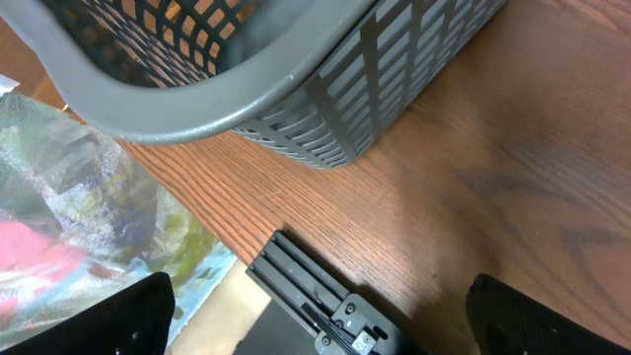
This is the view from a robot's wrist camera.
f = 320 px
(1) Point (x=9, y=255) — depth in millimeters? Number only.
Solution: 485
(2) Point (x=128, y=322) — depth in millimeters? Number only.
Solution: 76
(3) Point (x=293, y=114) — depth in millimeters? Number only.
Solution: 153
(4) Point (x=407, y=266) — depth in millimeters? Number only.
Solution: 334
